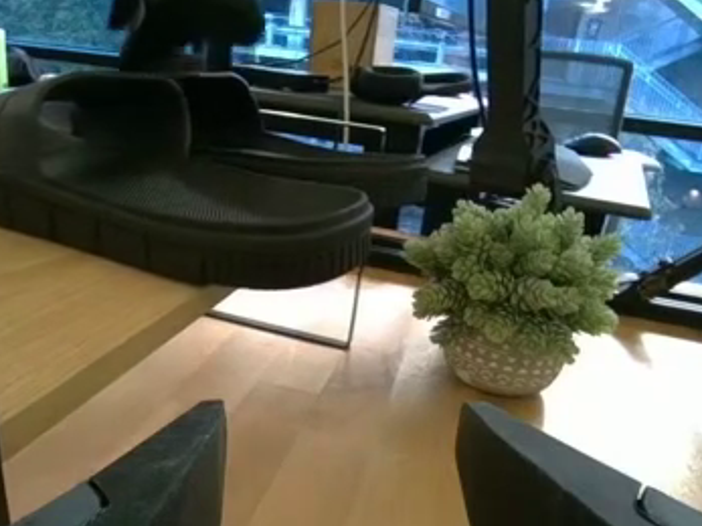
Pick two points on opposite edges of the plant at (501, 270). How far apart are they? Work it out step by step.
Actual size ≈ 13.7 cm
Edge pixels: (416, 266), (614, 277)
Size in pixels = √((614 - 416)² + (277 - 266)²) = 198 px
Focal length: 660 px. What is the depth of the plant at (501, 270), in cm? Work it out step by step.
Depth = focal length × actual size / size in pixels = 660 × 13.7 / 198 = 45.7 cm
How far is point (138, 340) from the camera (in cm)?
22.3
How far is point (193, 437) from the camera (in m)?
0.089
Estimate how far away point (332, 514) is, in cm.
35.0
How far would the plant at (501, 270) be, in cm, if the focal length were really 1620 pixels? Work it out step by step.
Depth = focal length × actual size / size in pixels = 1620 × 13.7 / 198 = 112.1 cm
